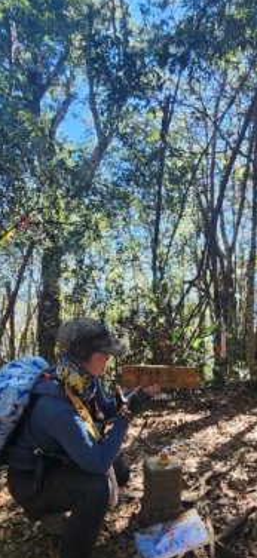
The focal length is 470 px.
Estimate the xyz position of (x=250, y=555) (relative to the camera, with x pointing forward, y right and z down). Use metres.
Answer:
(2.36, 0.64, 1.47)

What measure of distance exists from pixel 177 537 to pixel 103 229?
516cm

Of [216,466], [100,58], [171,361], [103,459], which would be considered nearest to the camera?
[103,459]

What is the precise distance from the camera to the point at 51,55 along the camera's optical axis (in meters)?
9.81

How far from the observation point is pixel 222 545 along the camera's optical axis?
2.40 metres

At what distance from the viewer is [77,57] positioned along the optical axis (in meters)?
8.99

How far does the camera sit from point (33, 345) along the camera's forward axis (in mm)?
8785

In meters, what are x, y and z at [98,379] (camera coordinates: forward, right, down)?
(2.48, -0.16, 0.53)

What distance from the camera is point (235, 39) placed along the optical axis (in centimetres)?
550

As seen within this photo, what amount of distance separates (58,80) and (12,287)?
4725mm

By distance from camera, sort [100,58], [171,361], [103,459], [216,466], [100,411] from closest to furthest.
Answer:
[103,459]
[100,411]
[216,466]
[100,58]
[171,361]

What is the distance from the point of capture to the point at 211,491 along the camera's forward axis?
2.97 m

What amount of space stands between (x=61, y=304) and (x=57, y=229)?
251cm

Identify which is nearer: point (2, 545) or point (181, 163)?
point (2, 545)

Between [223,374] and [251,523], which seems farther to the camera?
[223,374]

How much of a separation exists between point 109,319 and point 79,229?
1.57 meters

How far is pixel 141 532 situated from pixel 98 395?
2.68ft

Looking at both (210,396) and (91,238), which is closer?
(210,396)

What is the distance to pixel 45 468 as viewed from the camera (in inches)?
83.4

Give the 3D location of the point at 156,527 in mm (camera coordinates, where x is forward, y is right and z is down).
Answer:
(2567, 159, 1412)

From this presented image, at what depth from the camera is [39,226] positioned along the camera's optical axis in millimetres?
6299

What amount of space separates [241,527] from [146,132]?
630cm

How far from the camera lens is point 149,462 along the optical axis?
8.65ft
